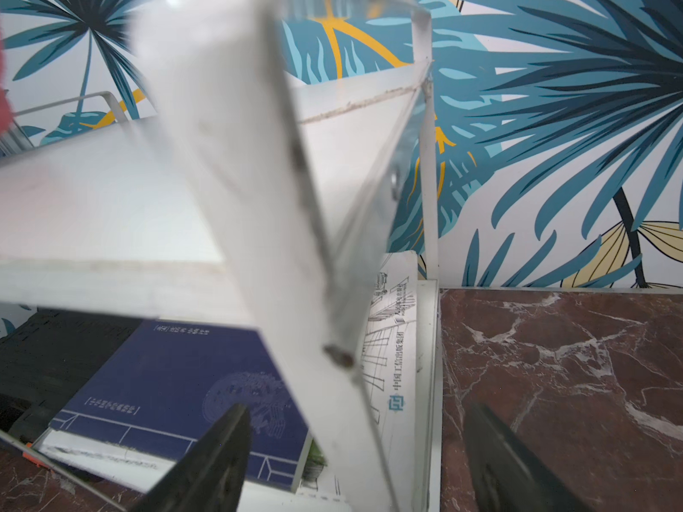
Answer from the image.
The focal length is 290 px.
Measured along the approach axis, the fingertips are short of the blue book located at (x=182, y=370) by 0.09 meters.
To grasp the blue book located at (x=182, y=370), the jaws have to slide left.
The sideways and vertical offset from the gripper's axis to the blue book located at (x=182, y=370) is 0.13 meters to the left and 0.08 meters down.
